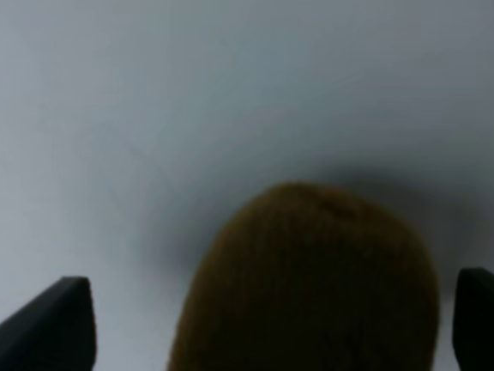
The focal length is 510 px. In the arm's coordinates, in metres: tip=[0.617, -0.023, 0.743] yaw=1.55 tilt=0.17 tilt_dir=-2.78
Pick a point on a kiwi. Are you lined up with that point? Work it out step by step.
Kiwi: at (312, 285)
Spot straight below the gripper: (274, 301)
Error right in the image ~ 0.008 m
Error up in the image ~ 0.009 m
Image right, in the arm's axes = (cos(yaw), sin(yaw)) = (cos(1.55), sin(1.55)) = (0.021, 1.000)
Image up, in the arm's axes = (-sin(yaw), cos(yaw)) = (-1.000, 0.021)
Move = error right * image right + error up * image up = 0.008 * (0.021, 1.000) + 0.009 * (-1.000, 0.021) = (-0.009, 0.008) m
New position = tip + move = (0.617, -0.023) + (-0.009, 0.008) = (0.608, -0.015) m
Length of the move = sqrt((-0.009)**2 + 0.008**2) = 0.012 m
Lined up (within 0.02 m)? 0.012 < 0.02, so yes
